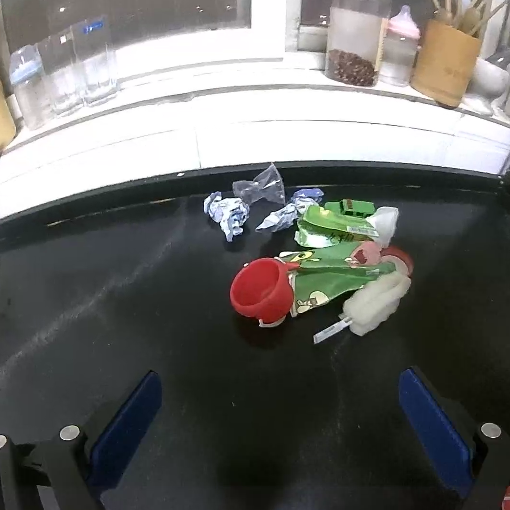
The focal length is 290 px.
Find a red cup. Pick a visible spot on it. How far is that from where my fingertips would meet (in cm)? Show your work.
Where the fingertips would meet: pixel (277, 364), depth ~ 13.1 cm
Red cup: pixel (272, 299), depth ~ 28.4 cm
Ahead = object depth - fingertip depth = 28.4 - 13.1 = 15.3 cm
Right of the fingertips ~ -0.5 cm
Down from the fingertips ~ -2.3 cm
Straight-line distance = sqrt(ahead**2 + right**2 + down**2) = sqrt(15.3**2 + (-0.5)**2 + (-2.3)**2) = 15.5 cm
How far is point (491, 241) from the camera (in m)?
0.432
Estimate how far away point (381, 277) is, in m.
0.317
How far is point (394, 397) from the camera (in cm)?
28.4
